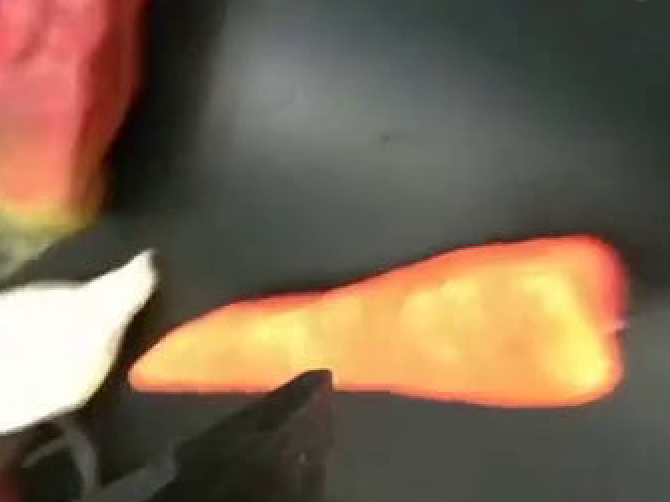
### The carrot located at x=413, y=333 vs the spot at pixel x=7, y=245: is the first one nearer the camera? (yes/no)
Yes

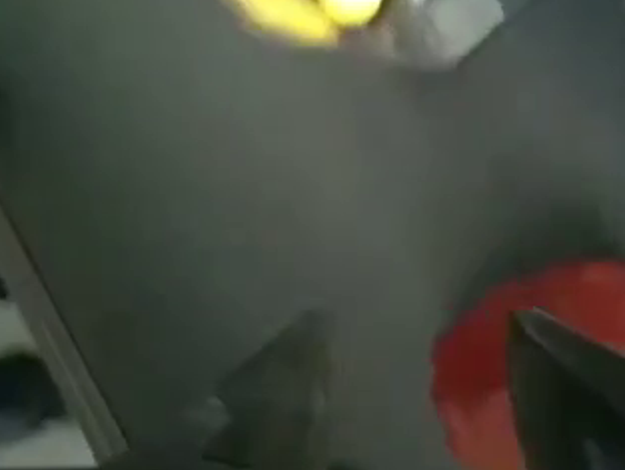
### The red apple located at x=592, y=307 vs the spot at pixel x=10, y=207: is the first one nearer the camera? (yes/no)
Yes

